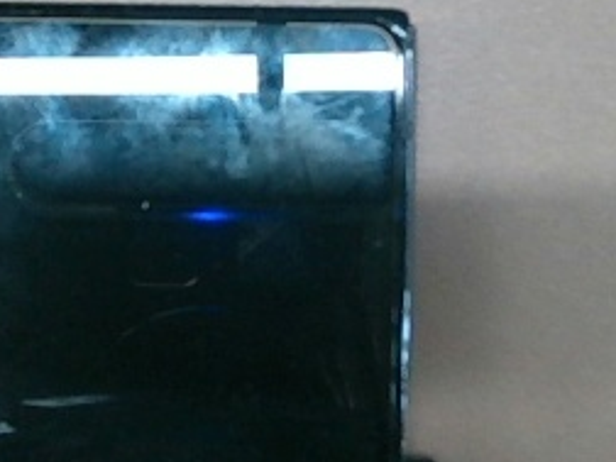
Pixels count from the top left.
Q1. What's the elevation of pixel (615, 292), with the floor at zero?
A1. ~0 centimetres.

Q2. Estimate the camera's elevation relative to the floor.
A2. ~15 centimetres.

